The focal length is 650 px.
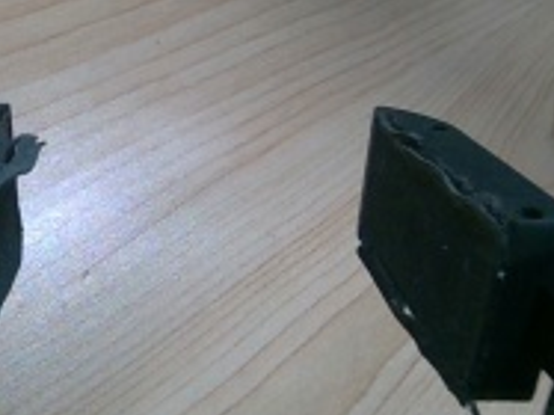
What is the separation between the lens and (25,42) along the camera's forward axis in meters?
0.17

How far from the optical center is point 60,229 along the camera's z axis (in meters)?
0.15

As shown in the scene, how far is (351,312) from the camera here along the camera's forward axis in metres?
0.19

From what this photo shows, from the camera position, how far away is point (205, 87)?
0.659 ft

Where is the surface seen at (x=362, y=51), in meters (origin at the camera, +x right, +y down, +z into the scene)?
(0.031, -0.059, 0.249)

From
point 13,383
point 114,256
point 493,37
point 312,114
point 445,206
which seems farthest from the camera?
point 493,37

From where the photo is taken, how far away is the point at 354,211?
8.09 inches

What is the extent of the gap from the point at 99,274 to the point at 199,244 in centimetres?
3.0

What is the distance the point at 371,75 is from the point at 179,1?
0.08 meters

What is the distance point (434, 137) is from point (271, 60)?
0.13 m

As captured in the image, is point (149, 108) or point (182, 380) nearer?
point (182, 380)

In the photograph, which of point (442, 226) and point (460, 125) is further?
point (460, 125)

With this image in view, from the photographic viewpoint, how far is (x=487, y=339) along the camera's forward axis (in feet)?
0.28

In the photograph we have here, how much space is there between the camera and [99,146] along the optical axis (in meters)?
0.17

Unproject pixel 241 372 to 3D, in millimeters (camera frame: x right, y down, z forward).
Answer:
(-9, 40, 161)

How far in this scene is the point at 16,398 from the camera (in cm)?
13.1

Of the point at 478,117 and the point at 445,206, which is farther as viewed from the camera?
the point at 478,117

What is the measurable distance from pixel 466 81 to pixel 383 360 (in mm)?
134

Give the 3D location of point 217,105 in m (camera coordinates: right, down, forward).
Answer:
(-0.019, -0.032, 0.200)

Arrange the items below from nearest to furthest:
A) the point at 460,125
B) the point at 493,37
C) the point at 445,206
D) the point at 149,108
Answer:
the point at 445,206
the point at 149,108
the point at 460,125
the point at 493,37

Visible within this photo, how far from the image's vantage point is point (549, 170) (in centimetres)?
26.6

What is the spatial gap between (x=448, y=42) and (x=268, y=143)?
117 millimetres

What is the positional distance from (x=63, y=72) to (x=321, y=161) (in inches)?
3.34
